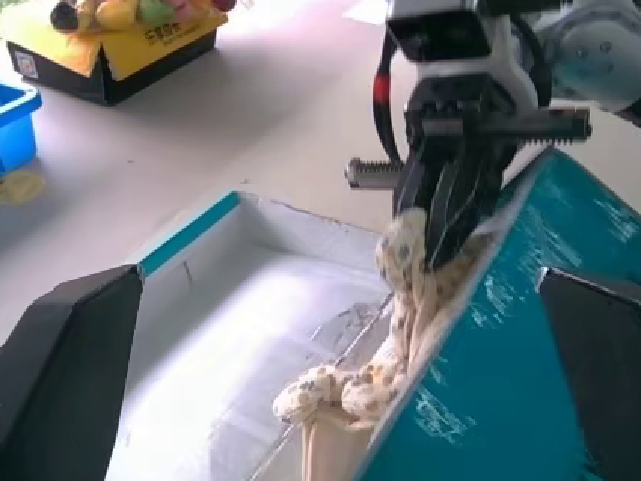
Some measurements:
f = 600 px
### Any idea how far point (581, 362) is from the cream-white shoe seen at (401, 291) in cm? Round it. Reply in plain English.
Going straight from point (581, 362) to the cream-white shoe seen at (401, 291) covers 18 centimeters.

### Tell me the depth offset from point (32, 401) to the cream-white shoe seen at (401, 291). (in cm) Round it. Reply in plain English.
The difference in camera distance, the cream-white shoe seen at (401, 291) minus point (32, 401), is 21 centimeters.

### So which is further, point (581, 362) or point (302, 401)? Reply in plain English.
Between point (581, 362) and point (302, 401), the more distant from the lens is point (302, 401).

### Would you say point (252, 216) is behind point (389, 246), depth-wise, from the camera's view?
yep

